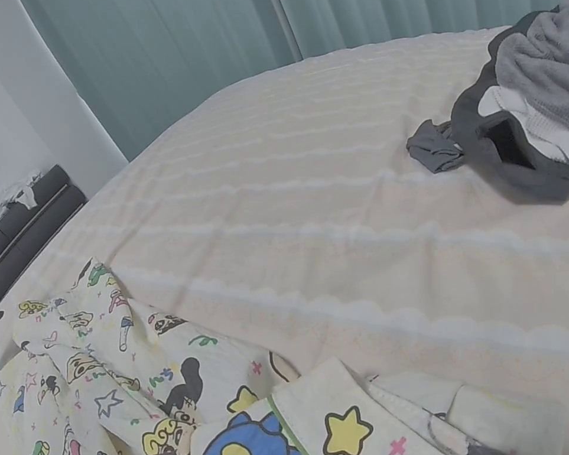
- the spot at pixel <176, 314> depth estimate (metres): 0.264
- the spot at pixel <275, 405> distance from viewpoint (metres): 0.126
- distance camera to the spot at pixel <246, 139> (metres): 0.582
- the spot at pixel <87, 311> behind the spot at pixel <208, 445> (depth) (metres): 0.216
- the spot at pixel <83, 340> distance to camera (metres): 0.285
